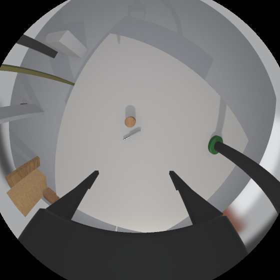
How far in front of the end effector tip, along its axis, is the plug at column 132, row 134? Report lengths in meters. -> Approx. 0.229 m
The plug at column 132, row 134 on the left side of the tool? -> Yes
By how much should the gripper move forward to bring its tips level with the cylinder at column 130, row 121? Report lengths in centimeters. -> Approx. 20.9 cm
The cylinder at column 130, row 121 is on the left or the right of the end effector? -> Left
